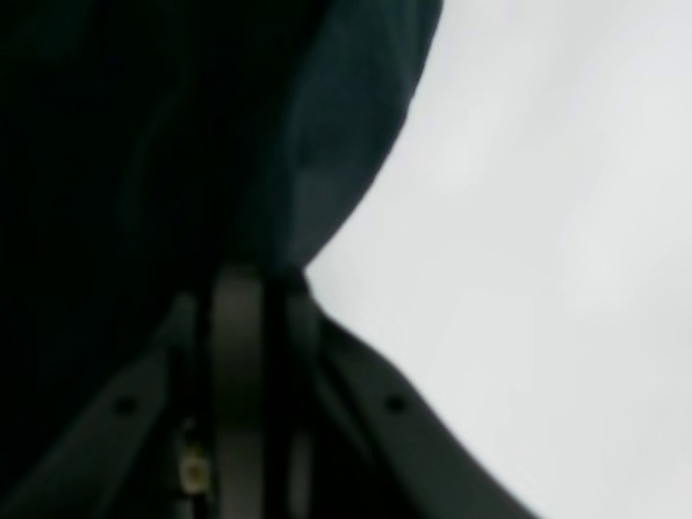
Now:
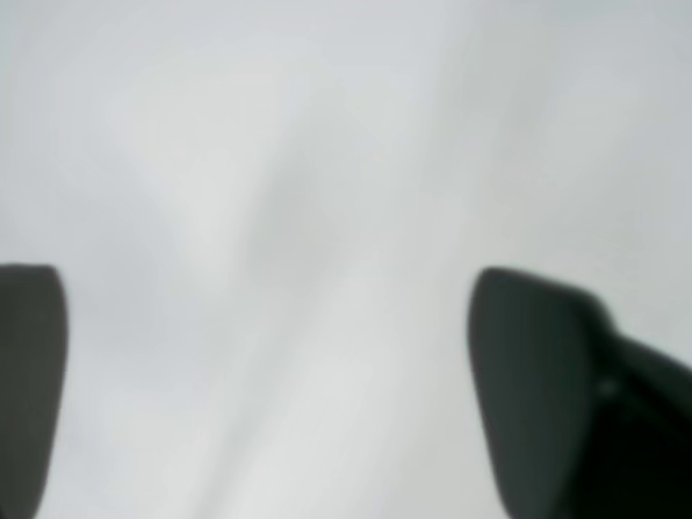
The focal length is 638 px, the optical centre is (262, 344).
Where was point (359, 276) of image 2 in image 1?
[618, 223]
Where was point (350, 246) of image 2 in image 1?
[614, 179]
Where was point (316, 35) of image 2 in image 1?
out of view
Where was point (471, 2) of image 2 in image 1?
out of view
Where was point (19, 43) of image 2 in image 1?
out of view
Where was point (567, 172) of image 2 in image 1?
out of view
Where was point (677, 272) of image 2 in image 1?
out of view
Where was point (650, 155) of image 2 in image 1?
out of view
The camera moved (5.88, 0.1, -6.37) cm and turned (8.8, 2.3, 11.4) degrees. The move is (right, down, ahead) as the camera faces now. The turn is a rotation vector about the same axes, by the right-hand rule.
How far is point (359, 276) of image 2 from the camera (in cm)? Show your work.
In image 1: (618, 223)
Lens distortion: small
Without the rotation = (618, 223) rotated by (-8.8, -2.3, -11.4) degrees = (557, 261)
Shift in x = 557 - 359 = 198 px
Pixels from centre = 557 - 262 = 295 px
Depth = (focal length * move right - pixels from centre * move ahead) / shift = (638 * 5.88 - 295 * (-6.37)) / 198 = (3751.44 - (-1879.15)) / 198 = 5630.59 / 198 = 28.4 cm
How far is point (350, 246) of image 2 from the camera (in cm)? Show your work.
In image 1: (614, 179)
Lens distortion: small
Without the rotation = (614, 179) rotated by (-8.8, -2.3, -11.4) degrees = (542, 222)
Shift in x = 542 - 350 = 192 px
Pixels from centre = 542 - 262 = 280 px
Depth = (focal length * move right - pixels from centre * move ahead) / shift = (638 * 5.88 - 280 * (-6.37)) / 192 = (3751.44 - (-1783.6)) / 192 = 5535.04 / 192 = 28.8 cm
